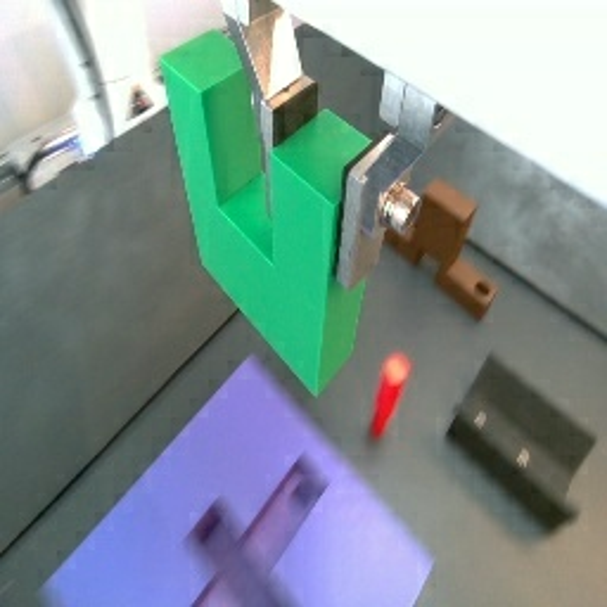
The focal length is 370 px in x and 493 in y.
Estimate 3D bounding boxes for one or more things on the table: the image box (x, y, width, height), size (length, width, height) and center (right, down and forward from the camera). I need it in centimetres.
red peg: [370, 353, 43, 86], [2.5, 2.3, 10.1], [8.7, 7.8, 38.9] cm
black plastic bracket: [446, 356, 149, 173], [11.8, 9.1, 4.9], [23.3, 10.9, 40.2] cm
brown plastic block: [436, 258, 62, 62], [7.1, 3.9, 3.0], [22.1, -1.4, 51.1] cm

